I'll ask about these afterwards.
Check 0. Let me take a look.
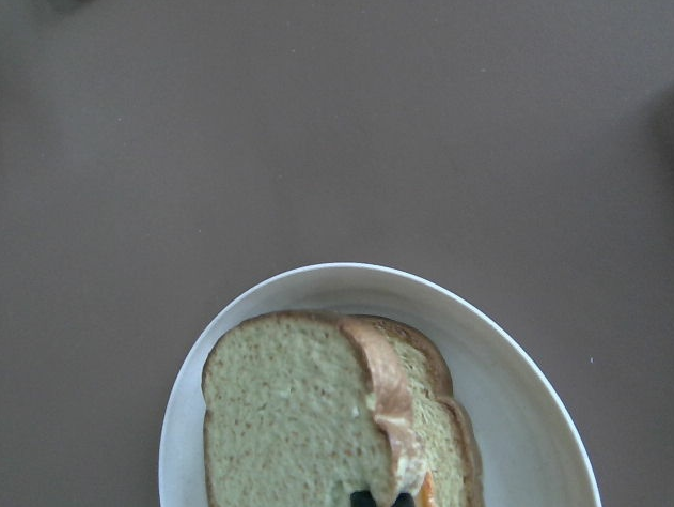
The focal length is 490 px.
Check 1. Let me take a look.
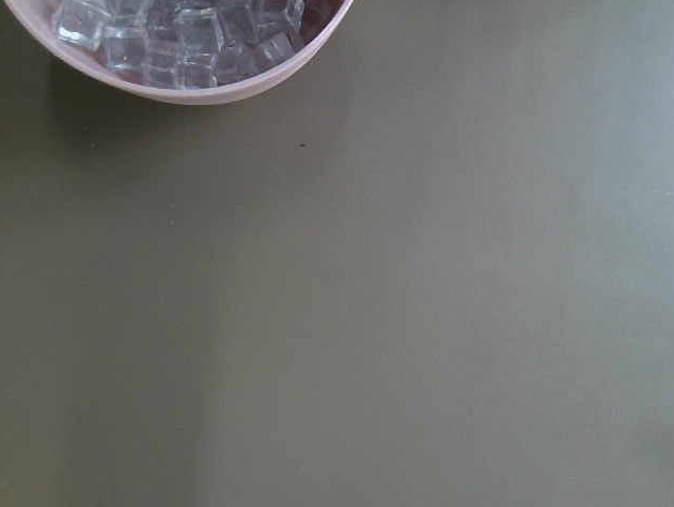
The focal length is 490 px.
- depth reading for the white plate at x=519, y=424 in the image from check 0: 20.2 cm
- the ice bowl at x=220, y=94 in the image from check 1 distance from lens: 24.7 cm
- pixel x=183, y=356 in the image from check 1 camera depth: 33.8 cm
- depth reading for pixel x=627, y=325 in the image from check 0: 19.6 cm
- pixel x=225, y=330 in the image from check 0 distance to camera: 24.0 cm
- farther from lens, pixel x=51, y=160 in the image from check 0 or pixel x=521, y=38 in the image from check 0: pixel x=51, y=160 in the image from check 0
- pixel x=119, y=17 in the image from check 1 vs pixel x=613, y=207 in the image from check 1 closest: pixel x=119, y=17 in the image from check 1
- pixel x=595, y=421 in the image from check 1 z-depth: 35.9 cm
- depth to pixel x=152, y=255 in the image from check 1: 33.8 cm
